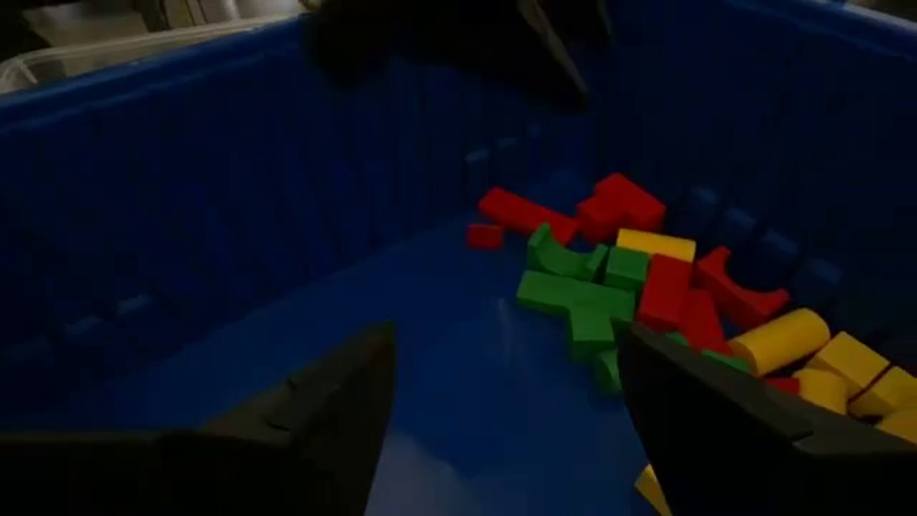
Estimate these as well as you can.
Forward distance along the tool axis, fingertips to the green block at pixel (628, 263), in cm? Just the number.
24.5
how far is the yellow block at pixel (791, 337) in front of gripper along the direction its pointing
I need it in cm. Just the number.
17.9
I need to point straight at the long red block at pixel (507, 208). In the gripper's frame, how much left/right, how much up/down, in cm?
right 3.0, down 5.1
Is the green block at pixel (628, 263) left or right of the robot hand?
right
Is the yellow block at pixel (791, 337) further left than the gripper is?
No.
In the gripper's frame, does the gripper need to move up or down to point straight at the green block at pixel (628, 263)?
down
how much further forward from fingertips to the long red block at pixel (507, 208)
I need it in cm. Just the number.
32.2
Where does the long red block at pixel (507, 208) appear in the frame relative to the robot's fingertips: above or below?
Above.
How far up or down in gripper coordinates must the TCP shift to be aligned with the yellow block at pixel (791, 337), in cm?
down 10.4
